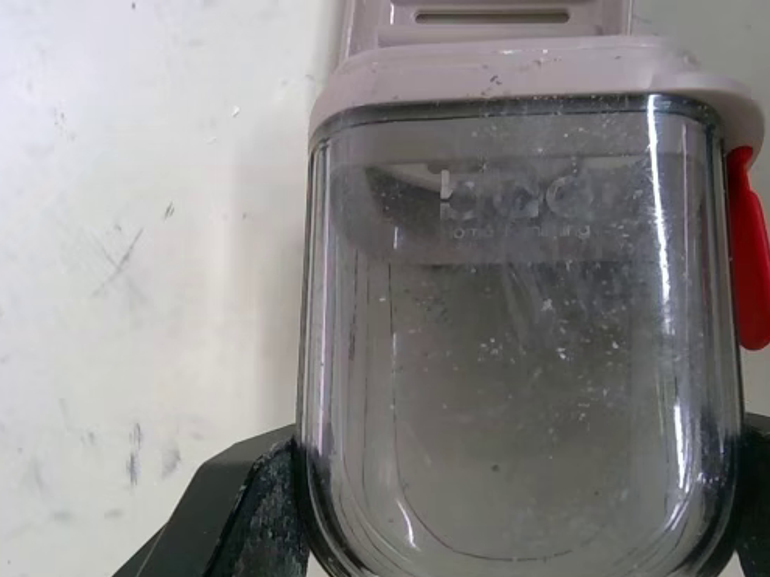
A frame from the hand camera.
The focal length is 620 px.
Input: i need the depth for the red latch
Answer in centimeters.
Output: approx. 9.0 centimetres
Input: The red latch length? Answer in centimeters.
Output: approx. 3.0 centimetres
